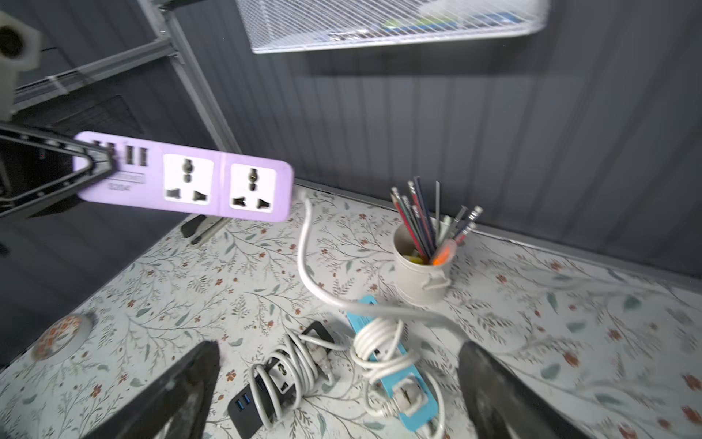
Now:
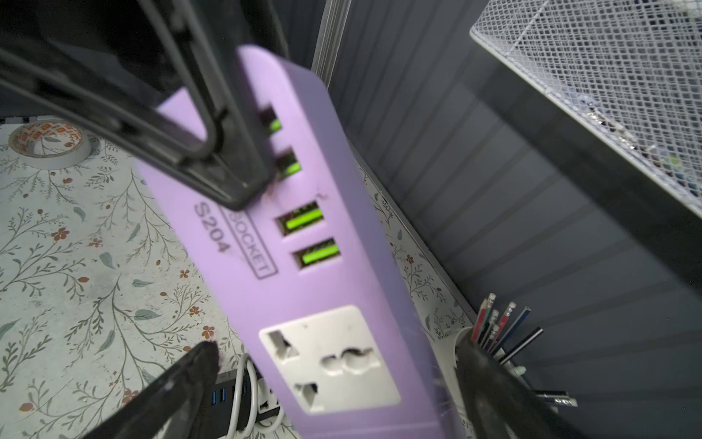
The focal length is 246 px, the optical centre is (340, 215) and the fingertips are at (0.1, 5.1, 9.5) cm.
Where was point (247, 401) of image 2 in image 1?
[266, 393]
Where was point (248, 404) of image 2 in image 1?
[268, 394]
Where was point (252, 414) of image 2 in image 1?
[274, 401]
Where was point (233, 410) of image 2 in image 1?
[256, 405]
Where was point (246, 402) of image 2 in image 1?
[265, 394]
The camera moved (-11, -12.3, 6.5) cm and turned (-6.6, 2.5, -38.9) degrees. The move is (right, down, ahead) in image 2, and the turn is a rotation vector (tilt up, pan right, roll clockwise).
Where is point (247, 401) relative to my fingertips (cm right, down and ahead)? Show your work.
Match in image 1: (266, 393)
Lens distortion: small
With the camera's turn undone = (266, 393) rotated by (6.6, -2.5, 38.9) degrees = (176, 274)
Parallax in y = 274 − 401 = -127 px
Pixels from centre = 274 − 215 = 59 px
Depth = (focal length × move down − pixels from centre × move ahead) / parallax = (246 × (-12.3) − 59 × 6.5) / (-127) = (-3025.8 − 383.5) / (-127) = -3409.3 / (-127) = 26.8 cm
Right of the camera ≈ -10.1 cm
Down from the camera ≈ 18.9 cm
From the fingertips = (right, down, depth) − fingertips = (-10.1, 18.9, 26.8) − (0.1, 5.1, 9.5) = (-10.2, 13.8, 17.3) cm
Between the fingers? no
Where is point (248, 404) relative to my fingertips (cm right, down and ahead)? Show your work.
Match in image 1: (268, 394)
Lens distortion: small
With the camera's turn undone = (268, 394) rotated by (6.6, -2.5, 38.9) degrees = (177, 276)
Parallax in y = 276 − 404 = -128 px
Pixels from centre = 276 − 215 = 61 px
Depth = (focal length × move down − pixels from centre × move ahead) / parallax = (246 × (-12.3) − 61 × 6.5) / (-128) = (-3025.8 − 396.5) / (-128) = -3422.3 / (-128) = 26.7 cm
Right of the camera ≈ -10.0 cm
Down from the camera ≈ 19.1 cm
From the fingertips = (right, down, depth) − fingertips = (-10.0, 19.1, 26.7) − (0.1, 5.1, 9.5) = (-10.1, 14.0, 17.2) cm
Between the fingers? no
